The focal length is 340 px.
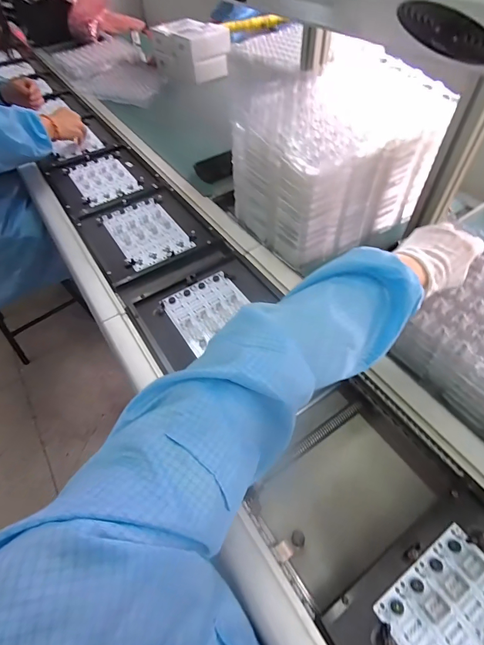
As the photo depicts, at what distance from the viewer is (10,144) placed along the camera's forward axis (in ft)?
2.427

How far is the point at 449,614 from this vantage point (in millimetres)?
327

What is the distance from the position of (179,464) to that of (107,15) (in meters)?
2.294

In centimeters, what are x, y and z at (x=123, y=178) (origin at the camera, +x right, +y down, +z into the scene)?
(-30.3, -36.9, 86.1)

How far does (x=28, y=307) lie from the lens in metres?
1.323

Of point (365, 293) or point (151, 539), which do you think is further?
point (365, 293)

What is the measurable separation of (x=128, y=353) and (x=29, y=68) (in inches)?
66.51

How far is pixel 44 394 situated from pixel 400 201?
1510mm

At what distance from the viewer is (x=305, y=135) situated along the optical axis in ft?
1.687

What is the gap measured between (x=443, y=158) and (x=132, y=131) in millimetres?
870

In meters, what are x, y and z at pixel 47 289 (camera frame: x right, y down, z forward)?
(-0.770, -0.130, 1.337)

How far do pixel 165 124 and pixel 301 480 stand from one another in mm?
1044

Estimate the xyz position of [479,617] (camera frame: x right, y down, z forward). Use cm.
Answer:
(23.2, 28.9, 32.8)

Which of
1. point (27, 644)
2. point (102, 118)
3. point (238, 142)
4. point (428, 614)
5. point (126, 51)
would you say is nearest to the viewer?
point (27, 644)

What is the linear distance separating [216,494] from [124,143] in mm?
1035

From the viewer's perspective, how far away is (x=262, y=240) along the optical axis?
2.186 ft

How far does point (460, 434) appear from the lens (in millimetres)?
437

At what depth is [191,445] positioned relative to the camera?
0.222 meters

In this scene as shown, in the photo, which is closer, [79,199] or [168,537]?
[168,537]

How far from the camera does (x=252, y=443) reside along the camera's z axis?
0.854ft

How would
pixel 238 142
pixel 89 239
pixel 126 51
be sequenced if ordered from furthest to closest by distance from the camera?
pixel 126 51 > pixel 89 239 > pixel 238 142

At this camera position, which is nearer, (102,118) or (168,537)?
(168,537)

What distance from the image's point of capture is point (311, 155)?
1.609ft
